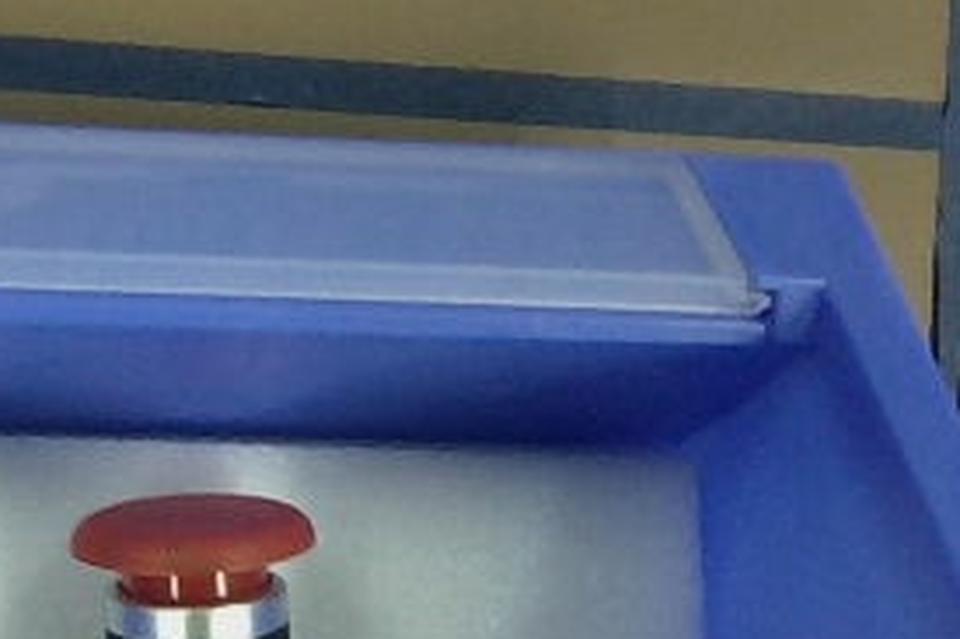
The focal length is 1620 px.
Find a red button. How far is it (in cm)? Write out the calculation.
Pixel: (200, 546)
Opposite edges: (71, 549), (305, 549)
Size in pixels = 305 - 71 = 234 px
True size ≈ 3.7 cm
Distance = focal length × true size / size in pixels = 1620 × 3.7 / 234 = 25.6 cm
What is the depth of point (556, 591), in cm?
28.5
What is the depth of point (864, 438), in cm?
24.1
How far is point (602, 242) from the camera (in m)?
0.256
